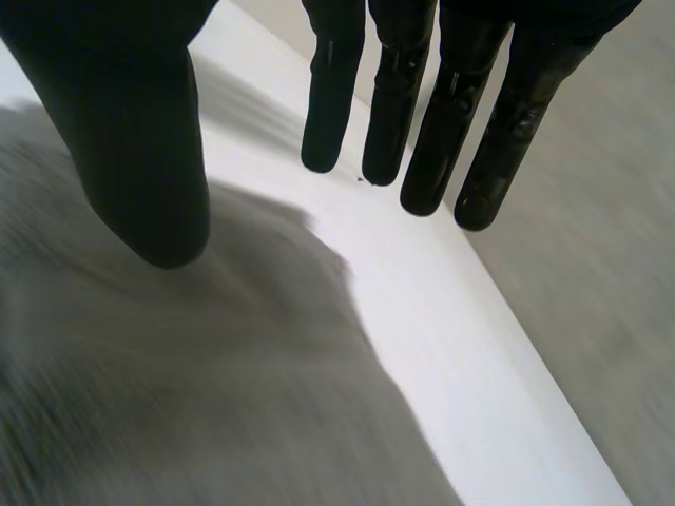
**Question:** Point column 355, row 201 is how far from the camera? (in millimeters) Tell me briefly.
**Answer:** 460 millimetres.

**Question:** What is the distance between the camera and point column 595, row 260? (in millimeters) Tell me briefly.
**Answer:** Around 627 millimetres.

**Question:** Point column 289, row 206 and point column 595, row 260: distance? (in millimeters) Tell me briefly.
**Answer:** About 521 millimetres, straight-line.

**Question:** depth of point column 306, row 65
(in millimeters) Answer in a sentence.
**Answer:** Its depth is about 695 millimetres.

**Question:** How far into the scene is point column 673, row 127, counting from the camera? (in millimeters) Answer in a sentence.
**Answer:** It's about 596 millimetres away.

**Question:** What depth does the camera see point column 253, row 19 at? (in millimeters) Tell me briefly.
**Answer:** Roughly 640 millimetres.

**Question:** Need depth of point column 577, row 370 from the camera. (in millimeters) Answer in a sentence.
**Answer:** That's 611 millimetres.

